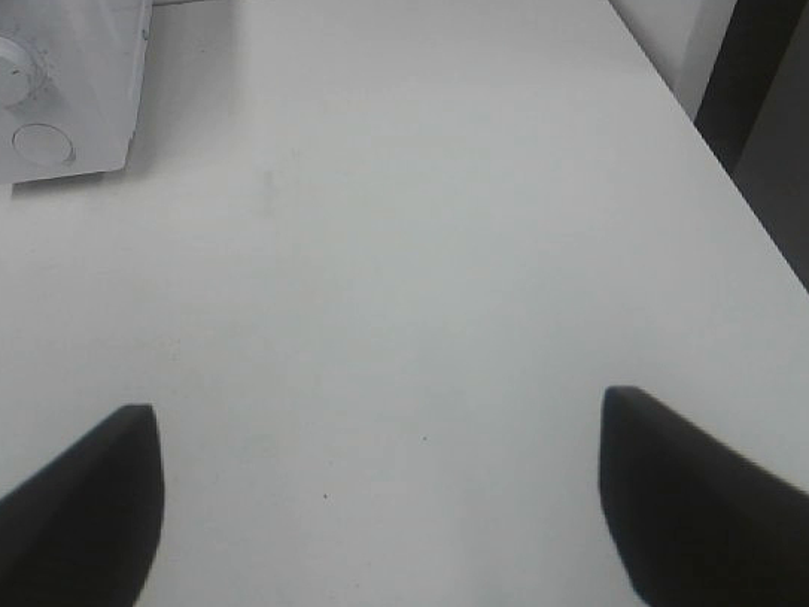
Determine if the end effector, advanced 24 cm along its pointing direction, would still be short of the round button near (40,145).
yes

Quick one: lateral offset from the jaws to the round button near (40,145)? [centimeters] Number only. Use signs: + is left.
+21.1

